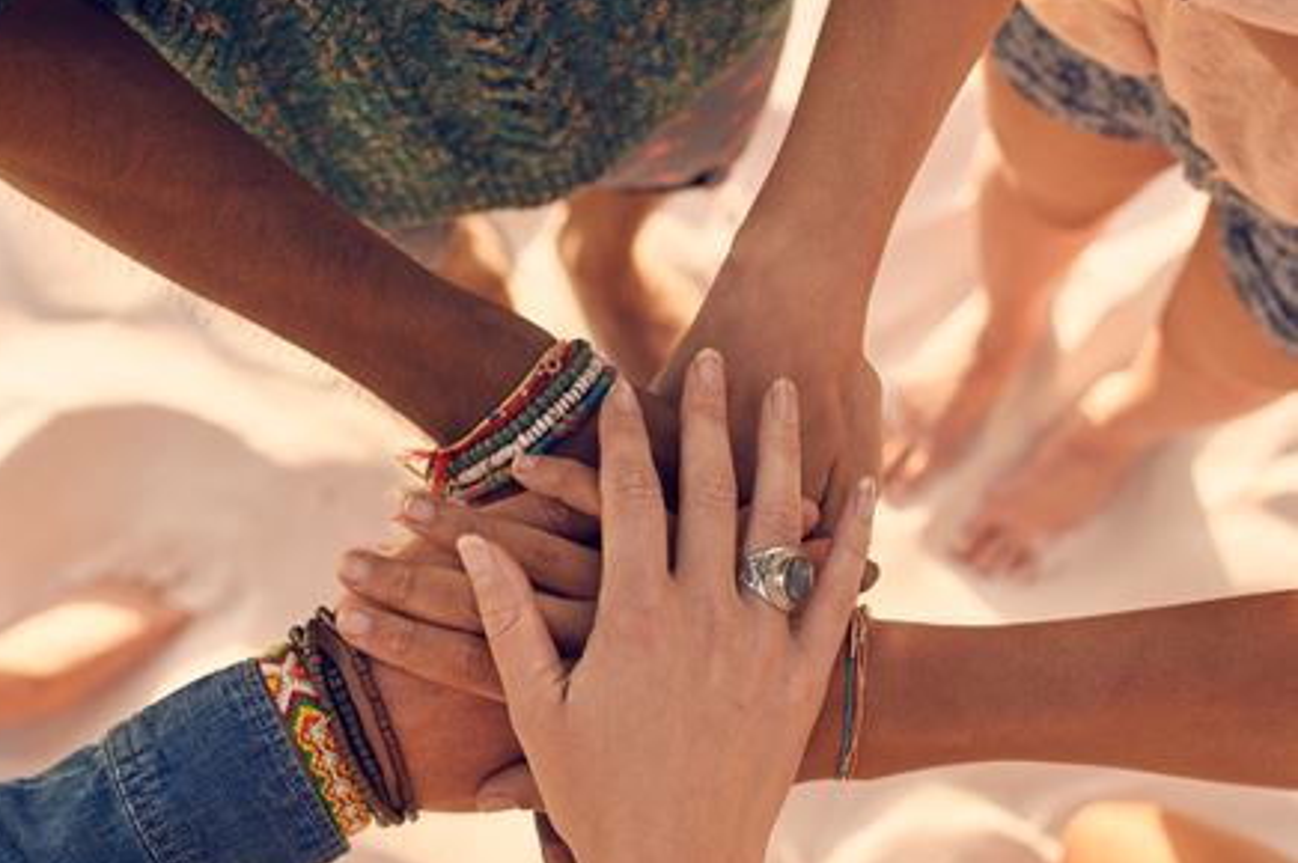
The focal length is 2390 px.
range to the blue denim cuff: 81 cm
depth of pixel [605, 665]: 79 cm
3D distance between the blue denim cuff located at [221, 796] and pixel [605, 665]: 14 cm
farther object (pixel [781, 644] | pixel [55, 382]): pixel [55, 382]
